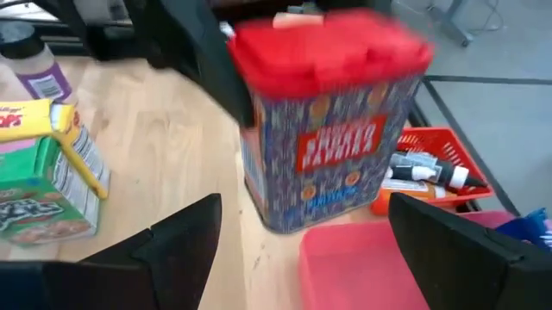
What distance along the pointing axis separates the jaws from the purple-labelled bottle?
[a] 51.9 centimeters
[b] 24.3 centimeters
Answer:
b
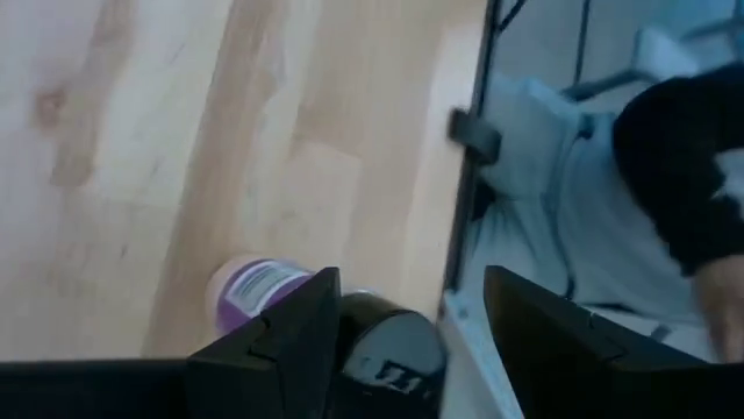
What distance along the pointing axis separates the jaws from the small bottle?
[a] 7.3 centimeters
[b] 11.3 centimeters
[c] 4.8 centimeters
Answer:
c
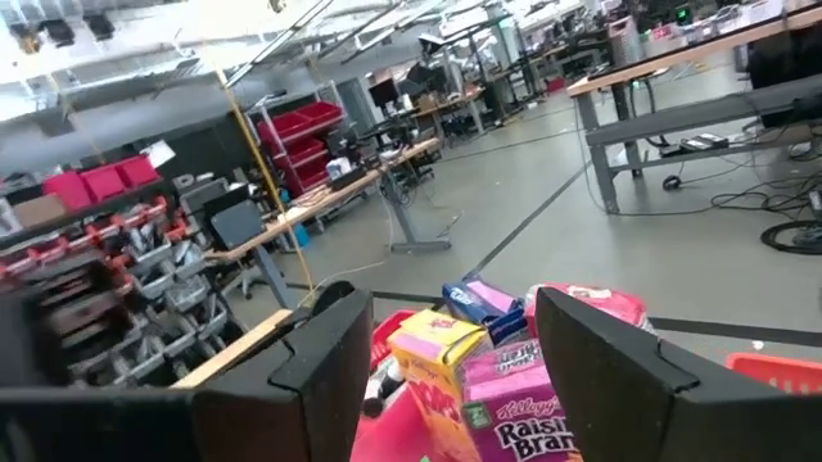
What distance along the pointing axis separates the jaws from the purple Raisin Bran box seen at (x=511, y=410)?
[a] 4.0 centimeters
[b] 15.5 centimeters
[c] 7.9 centimeters
[d] 30.7 centimeters
Answer:
c
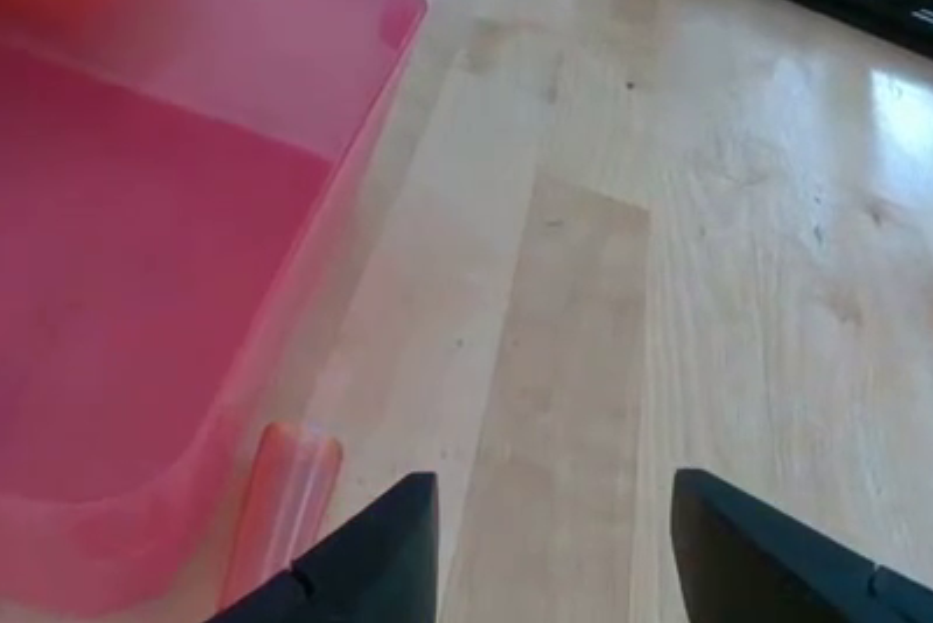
What distance along the pointing axis separates the jaws from the pink tray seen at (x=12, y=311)?
[a] 5.6 centimeters
[b] 8.7 centimeters
Answer:
b
